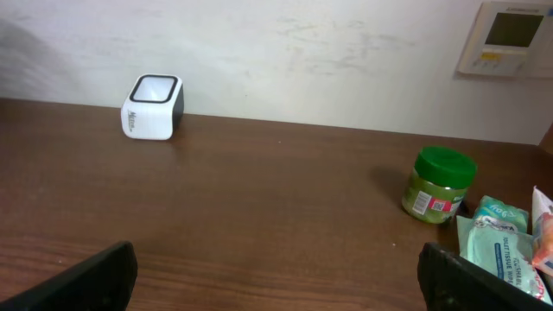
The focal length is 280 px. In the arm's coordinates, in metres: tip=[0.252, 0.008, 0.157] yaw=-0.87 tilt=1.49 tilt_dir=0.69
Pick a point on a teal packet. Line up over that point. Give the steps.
Teal packet: at (502, 215)
Spot straight below the gripper: below the picture
Error right in the picture ≈ 0.297 m
Error up in the picture ≈ 0.203 m
Picture right, in the arm's axes = (cos(yaw), sin(yaw)) = (cos(-0.87), sin(-0.87)) = (0.645, -0.764)
Picture up, in the arm's axes = (-sin(yaw), cos(yaw)) = (0.764, 0.645)
Move = error right · picture right + error up · picture up = 0.297 · (0.645, -0.764) + 0.203 · (0.764, 0.645) = (0.347, -0.096) m
Target = tip + move = (0.252, 0.008) + (0.347, -0.096) = (0.599, -0.088) m
Length of the move = √(0.347² + (-0.096)²) = 0.360 m
Lined up before moving (within 0.02 m)? 0.360 ≥ 0.02, so no
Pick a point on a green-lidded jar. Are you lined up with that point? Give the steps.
Green-lidded jar: at (444, 169)
Spot straight below the gripper: below the picture
Error right in the picture ≈ 0.210 m
Error up in the picture ≈ 0.218 m
Picture right, in the arm's axes = (cos(yaw), sin(yaw)) = (cos(-0.87), sin(-0.87)) = (0.645, -0.764)
Picture up, in the arm's axes = (-sin(yaw), cos(yaw)) = (0.764, 0.645)
Move = error right · picture right + error up · picture up = 0.210 · (0.645, -0.764) + 0.218 · (0.764, 0.645) = (0.302, -0.020) m
Target = tip + move = (0.252, 0.008) + (0.302, -0.020) = (0.554, -0.012) m
Length of the move = √(0.302² + (-0.020)²) = 0.303 m
Lined up (within 0.02 m)? 0.303 ≥ 0.02, so no
